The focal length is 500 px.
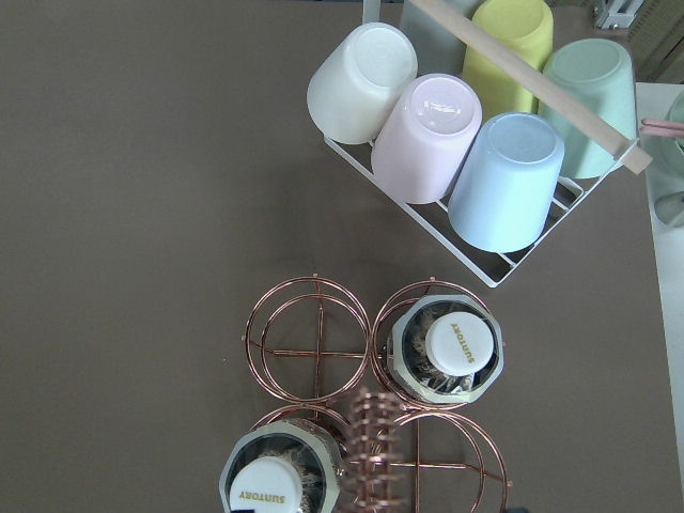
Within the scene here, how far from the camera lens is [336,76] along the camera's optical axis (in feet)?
1.207

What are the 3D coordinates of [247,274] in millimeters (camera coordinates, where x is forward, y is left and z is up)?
(472, 90, -14)

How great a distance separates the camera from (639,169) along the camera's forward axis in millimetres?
312

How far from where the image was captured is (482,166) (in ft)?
1.102

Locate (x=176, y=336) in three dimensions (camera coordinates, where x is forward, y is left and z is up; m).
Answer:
(0.456, 0.152, -0.070)

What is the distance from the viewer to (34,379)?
1.469 ft

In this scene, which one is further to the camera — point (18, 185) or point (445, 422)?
point (18, 185)

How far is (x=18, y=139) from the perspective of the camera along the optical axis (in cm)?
52.2

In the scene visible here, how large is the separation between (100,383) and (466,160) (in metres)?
0.366

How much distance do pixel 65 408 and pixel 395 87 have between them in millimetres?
391

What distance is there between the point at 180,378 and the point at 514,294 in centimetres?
31.4

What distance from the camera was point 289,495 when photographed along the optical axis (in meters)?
0.265

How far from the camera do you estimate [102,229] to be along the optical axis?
490mm

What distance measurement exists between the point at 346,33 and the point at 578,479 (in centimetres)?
49.3

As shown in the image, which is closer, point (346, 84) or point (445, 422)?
point (346, 84)

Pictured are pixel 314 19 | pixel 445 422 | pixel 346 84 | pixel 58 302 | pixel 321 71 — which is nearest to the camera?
pixel 346 84

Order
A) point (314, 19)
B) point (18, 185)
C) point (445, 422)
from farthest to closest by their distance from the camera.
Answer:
point (314, 19), point (18, 185), point (445, 422)

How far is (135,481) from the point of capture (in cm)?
42.1

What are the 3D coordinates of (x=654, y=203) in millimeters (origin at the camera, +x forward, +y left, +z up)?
(576, -362, 65)

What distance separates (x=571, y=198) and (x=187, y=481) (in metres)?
0.433

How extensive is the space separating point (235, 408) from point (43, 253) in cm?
24.5

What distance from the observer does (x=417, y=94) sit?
0.336m

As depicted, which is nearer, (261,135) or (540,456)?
(540,456)
